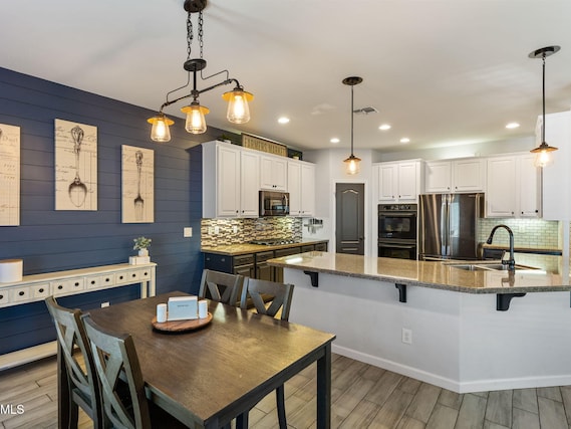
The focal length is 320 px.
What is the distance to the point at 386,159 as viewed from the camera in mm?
6666

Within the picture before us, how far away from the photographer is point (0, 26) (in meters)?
2.09

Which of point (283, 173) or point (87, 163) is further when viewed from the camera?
point (283, 173)

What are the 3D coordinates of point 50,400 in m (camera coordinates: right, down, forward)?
(-1.76, 1.39, 2.34)

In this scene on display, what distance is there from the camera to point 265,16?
203cm

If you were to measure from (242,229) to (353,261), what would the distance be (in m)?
2.37

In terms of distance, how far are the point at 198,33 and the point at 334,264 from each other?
7.23ft

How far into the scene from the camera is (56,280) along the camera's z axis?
9.03 ft

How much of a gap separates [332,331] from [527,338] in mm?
1560

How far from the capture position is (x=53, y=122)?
9.85 ft

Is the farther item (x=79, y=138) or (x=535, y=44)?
(x=79, y=138)

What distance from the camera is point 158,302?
229cm

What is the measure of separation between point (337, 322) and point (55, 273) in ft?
8.86

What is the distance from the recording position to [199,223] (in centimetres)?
440

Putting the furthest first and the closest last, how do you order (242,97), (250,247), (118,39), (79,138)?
1. (250,247)
2. (79,138)
3. (118,39)
4. (242,97)

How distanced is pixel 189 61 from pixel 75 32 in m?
0.94

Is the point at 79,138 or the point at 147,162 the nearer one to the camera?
the point at 79,138

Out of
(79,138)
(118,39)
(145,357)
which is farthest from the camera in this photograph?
(79,138)

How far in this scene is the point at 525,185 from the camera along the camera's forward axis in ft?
16.5

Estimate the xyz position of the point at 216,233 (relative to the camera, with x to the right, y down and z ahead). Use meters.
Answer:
(-1.02, 0.28, 4.68)

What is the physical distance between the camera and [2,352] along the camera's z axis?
2.75 m

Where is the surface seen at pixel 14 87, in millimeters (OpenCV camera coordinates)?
(-2408, -1123, 2767)

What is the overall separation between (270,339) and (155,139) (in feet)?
4.97
